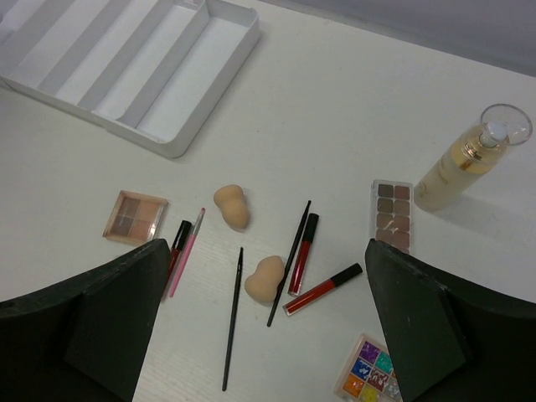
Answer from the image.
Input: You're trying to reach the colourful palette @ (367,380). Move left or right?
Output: Right.
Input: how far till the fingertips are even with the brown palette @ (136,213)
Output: 19 cm.
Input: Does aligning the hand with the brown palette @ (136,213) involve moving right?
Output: No.
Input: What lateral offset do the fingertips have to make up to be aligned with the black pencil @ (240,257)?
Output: Left by 3 cm.
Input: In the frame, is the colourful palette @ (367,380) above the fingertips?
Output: No.
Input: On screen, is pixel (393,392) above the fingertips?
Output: No.
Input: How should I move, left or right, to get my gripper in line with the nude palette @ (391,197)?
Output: Right.
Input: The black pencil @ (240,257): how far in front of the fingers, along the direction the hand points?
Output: 13 cm.
